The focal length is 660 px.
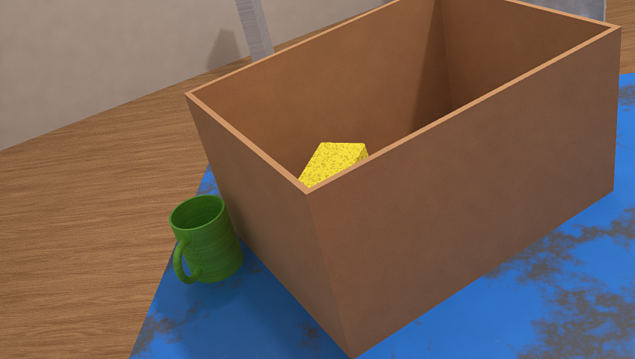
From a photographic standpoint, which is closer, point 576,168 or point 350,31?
point 576,168

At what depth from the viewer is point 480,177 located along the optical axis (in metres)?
0.682

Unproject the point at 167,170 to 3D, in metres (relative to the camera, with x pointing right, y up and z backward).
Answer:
(-0.583, 0.036, -2.560)

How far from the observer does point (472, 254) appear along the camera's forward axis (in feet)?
2.386

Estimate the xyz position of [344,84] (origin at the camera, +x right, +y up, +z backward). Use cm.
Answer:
(3.7, 13.1, -91.2)

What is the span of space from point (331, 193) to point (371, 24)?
385mm

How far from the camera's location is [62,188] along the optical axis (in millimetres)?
2620

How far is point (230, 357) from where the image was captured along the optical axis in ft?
2.403

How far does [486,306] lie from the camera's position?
715mm

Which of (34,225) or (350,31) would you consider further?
(34,225)

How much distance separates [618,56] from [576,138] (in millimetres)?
99

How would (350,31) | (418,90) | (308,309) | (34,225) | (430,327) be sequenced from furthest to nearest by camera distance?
(34,225) → (418,90) → (350,31) → (308,309) → (430,327)

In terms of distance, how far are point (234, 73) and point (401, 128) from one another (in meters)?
0.299

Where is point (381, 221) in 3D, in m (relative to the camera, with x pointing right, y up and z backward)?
(0.061, -0.041, -0.633)

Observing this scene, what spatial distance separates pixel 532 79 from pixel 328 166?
27.1cm

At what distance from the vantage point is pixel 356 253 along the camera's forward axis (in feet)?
2.076

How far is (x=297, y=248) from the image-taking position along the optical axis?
0.676 metres

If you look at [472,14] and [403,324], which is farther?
[472,14]

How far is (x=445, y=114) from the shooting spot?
1035 mm

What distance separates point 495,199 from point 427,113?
0.330 m

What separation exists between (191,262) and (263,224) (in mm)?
135

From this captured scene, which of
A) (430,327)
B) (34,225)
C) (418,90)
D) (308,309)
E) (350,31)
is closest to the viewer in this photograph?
(430,327)

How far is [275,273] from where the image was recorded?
2.689ft
